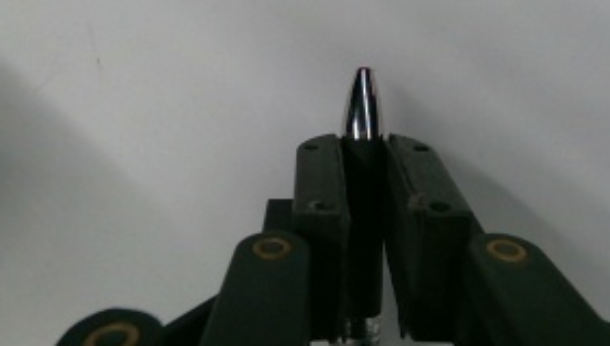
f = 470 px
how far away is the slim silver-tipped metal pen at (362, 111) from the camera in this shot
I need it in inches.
roughly 3.5 inches
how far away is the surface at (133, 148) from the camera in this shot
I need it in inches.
roughly 5.6 inches
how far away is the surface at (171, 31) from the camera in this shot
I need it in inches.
roughly 5.7 inches
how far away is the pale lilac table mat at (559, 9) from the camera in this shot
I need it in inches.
roughly 5.1 inches
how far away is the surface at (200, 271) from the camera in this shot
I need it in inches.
roughly 5.4 inches
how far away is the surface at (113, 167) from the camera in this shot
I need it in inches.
roughly 5.6 inches
